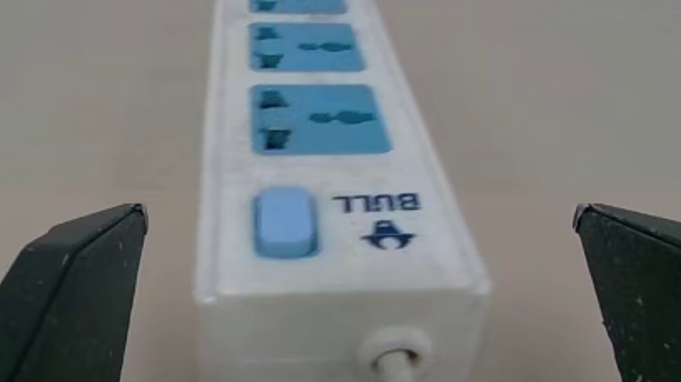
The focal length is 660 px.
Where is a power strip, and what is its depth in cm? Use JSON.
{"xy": [339, 261], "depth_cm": 13.0}
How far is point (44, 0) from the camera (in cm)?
30.3
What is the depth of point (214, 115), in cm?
16.9
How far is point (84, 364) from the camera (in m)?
0.075
